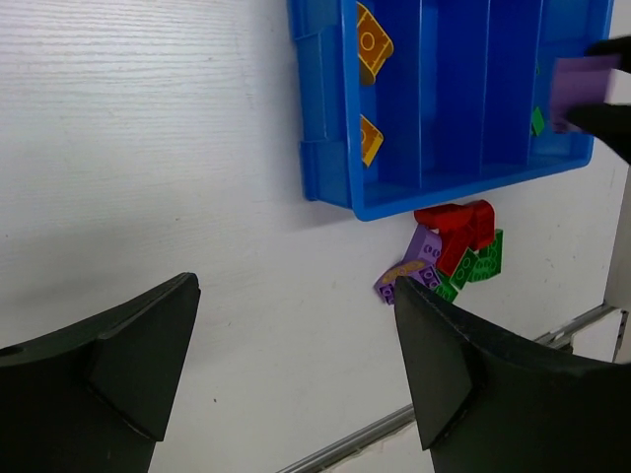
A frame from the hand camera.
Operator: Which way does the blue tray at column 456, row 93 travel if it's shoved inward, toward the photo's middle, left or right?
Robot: left
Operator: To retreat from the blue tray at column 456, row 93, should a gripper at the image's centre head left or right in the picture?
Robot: left
